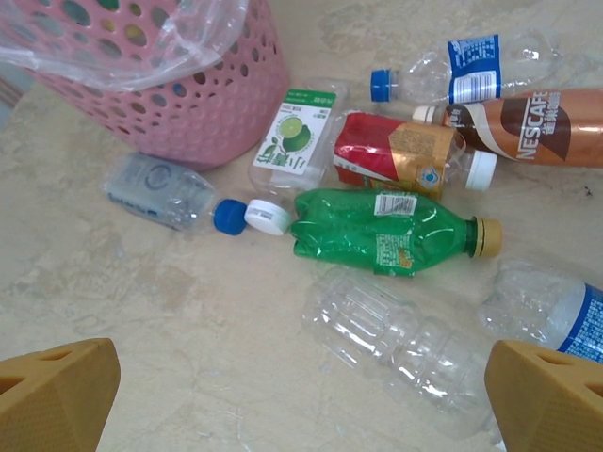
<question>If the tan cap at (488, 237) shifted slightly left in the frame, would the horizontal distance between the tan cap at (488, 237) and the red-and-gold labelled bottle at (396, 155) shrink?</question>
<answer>yes</answer>
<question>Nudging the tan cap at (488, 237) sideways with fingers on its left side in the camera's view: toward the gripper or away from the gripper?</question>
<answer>away from the gripper</answer>
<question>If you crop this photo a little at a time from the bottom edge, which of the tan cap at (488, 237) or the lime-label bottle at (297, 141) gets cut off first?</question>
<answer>the tan cap</answer>
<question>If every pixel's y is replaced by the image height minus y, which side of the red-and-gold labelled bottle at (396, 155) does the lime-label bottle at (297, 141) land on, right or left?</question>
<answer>left</answer>
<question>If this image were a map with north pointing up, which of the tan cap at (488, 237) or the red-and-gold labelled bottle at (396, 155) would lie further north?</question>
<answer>the red-and-gold labelled bottle</answer>
